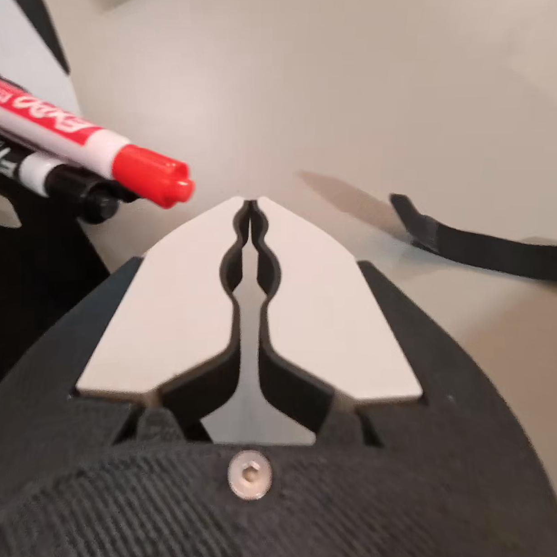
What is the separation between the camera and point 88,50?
0.736 feet

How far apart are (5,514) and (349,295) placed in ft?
0.23

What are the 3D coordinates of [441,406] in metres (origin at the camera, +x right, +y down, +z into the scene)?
(0.028, 0.021, 0.070)

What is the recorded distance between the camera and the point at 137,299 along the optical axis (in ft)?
0.27

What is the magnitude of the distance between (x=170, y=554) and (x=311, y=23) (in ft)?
1.01

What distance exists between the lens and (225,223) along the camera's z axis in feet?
0.36

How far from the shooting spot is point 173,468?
55mm

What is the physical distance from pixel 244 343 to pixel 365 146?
146 mm

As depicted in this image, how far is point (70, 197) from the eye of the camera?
0.411ft

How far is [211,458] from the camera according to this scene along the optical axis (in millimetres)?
56

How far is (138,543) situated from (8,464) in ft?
0.08

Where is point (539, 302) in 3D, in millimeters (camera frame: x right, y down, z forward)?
(145, 9, 221)

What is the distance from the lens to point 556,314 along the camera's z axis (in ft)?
0.72

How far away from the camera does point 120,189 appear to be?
13.3cm

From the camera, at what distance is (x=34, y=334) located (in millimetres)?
238

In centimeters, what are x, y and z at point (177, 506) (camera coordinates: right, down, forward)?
(-1.3, 2.8, 5.2)
